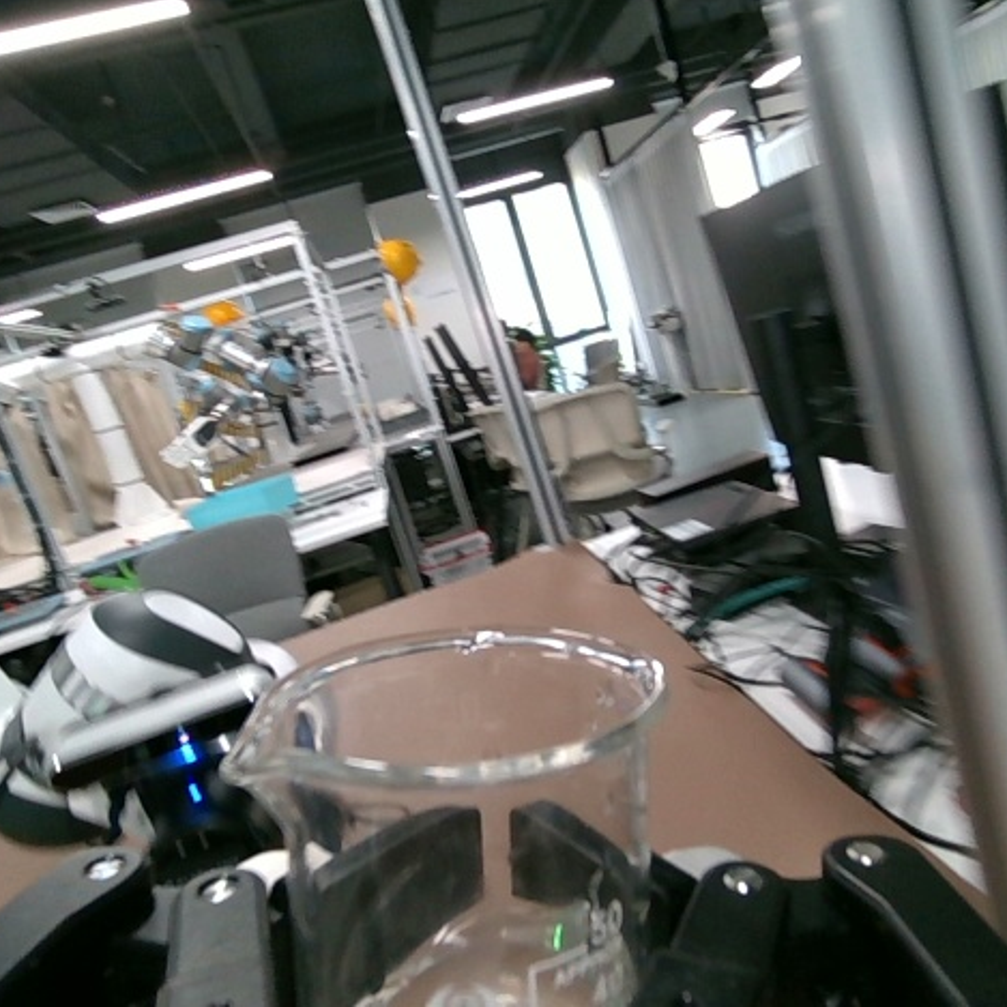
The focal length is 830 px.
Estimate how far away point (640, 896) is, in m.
0.106
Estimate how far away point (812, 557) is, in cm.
88.8
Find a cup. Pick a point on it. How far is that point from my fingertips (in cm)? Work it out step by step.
Where the fingertips would meet: at (504, 797), depth ≈ 16.4 cm
Cup: at (451, 776), depth ≈ 9.9 cm
Ahead = object depth - fingertip depth = 9.9 - 16.4 = -6.5 cm
Right of the fingertips ≈ -0.2 cm
Down from the fingertips ≈ -2.6 cm
Distance = √(ahead² + right² + down²) = √((-6.5)² + (-0.2)² + (-2.6)²) = 7.0 cm
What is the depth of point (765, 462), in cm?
140.9
